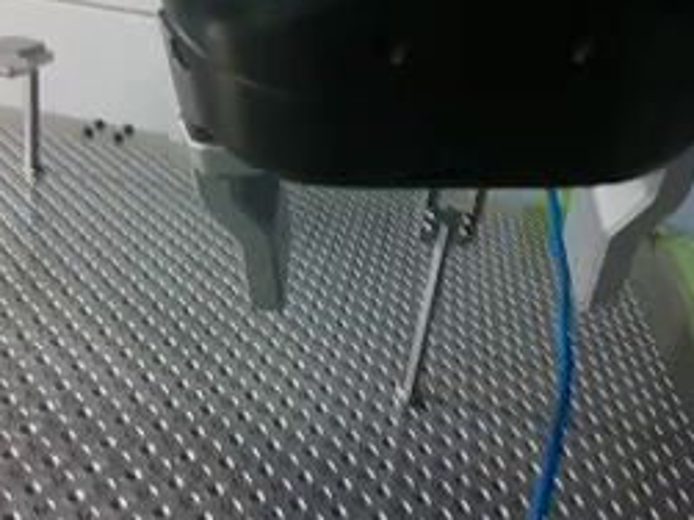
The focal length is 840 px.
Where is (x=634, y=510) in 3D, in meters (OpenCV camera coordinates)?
(0.149, 0.129, 0.432)

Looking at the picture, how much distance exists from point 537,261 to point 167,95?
807mm

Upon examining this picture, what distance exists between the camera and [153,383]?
47.5cm

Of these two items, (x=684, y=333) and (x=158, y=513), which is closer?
(x=158, y=513)

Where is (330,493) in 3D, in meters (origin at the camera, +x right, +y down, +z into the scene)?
(-0.008, 0.115, 0.413)

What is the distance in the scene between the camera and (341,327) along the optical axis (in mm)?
562

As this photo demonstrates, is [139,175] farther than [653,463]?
Yes

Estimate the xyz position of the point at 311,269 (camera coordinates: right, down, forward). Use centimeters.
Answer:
(-2.7, 0.7, 63.6)

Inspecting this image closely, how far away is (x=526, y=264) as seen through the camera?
0.701 m

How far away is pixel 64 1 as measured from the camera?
128.8 centimetres

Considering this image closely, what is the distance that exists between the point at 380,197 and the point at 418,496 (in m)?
0.412

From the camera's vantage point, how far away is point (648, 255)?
29.82 inches

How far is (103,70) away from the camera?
1325mm

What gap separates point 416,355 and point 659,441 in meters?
0.154

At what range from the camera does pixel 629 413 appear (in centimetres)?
51.6

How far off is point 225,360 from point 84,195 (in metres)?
0.270

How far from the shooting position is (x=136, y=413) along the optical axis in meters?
0.448

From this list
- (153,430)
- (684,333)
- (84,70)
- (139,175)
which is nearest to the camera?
(153,430)

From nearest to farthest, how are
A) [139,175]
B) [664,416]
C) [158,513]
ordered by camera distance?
[158,513]
[664,416]
[139,175]

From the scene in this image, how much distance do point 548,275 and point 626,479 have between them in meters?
0.256

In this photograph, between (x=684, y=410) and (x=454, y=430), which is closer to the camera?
(x=454, y=430)

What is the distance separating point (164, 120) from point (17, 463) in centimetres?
100.6

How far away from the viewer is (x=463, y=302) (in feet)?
2.036
